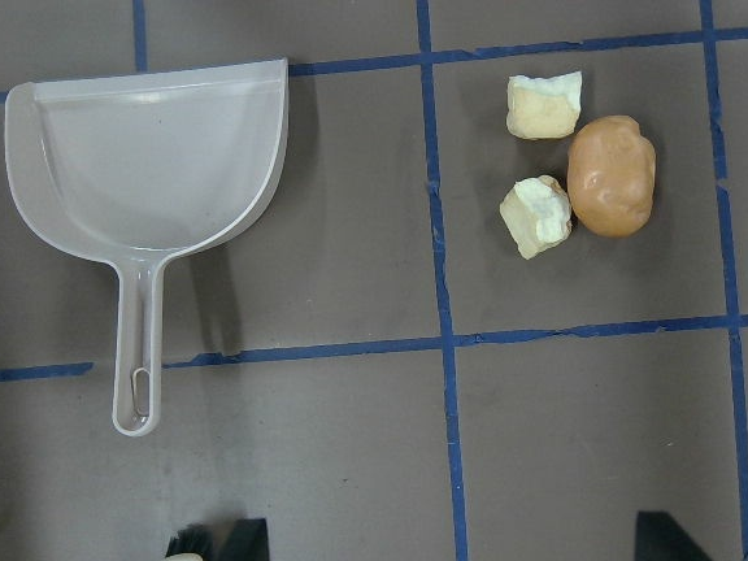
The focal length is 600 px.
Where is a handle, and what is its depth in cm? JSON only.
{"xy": [135, 412], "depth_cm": 43.4}
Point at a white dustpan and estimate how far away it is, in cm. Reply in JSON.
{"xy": [138, 172], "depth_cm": 50.9}
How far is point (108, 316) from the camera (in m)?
0.512
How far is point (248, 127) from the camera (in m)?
0.504
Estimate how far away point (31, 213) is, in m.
0.468
